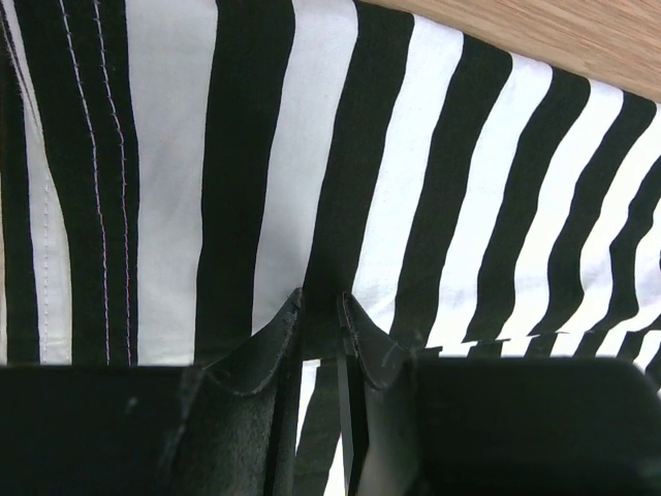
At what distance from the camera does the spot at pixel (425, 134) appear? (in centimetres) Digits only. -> 14
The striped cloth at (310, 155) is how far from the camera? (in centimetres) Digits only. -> 13
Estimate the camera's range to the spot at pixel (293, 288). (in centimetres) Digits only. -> 14
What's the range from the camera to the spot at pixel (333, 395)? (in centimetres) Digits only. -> 17
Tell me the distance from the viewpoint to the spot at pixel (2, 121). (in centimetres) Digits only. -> 10
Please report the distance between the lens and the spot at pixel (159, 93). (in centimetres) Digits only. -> 11
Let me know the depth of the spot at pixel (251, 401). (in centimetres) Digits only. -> 4
